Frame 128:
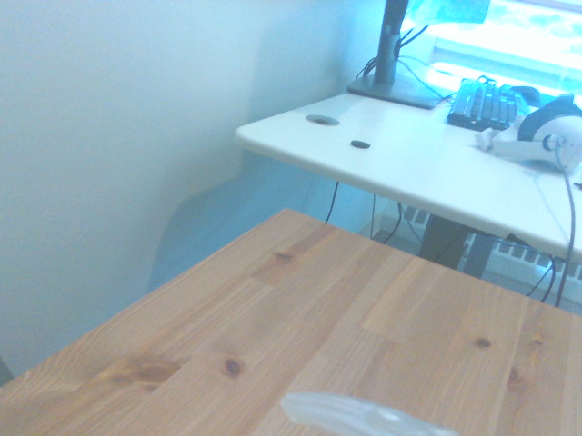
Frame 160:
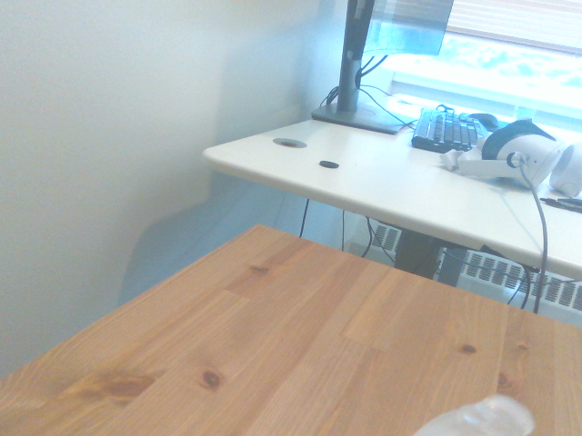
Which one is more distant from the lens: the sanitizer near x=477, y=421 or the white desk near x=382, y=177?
the white desk
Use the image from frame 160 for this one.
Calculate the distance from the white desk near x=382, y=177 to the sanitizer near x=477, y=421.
65.1 centimetres
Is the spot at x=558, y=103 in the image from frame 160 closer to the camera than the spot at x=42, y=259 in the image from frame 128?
no
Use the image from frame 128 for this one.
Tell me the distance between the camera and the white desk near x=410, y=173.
95.0 centimetres
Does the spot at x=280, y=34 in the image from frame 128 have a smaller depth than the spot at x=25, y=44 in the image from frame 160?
no
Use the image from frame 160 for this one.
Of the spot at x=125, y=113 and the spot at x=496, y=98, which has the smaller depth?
the spot at x=125, y=113
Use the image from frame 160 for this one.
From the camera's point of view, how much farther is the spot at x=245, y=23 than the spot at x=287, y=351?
65.7 centimetres
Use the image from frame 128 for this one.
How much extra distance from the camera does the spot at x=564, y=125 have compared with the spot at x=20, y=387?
61.2 centimetres
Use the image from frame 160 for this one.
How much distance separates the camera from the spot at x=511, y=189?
104.3 centimetres
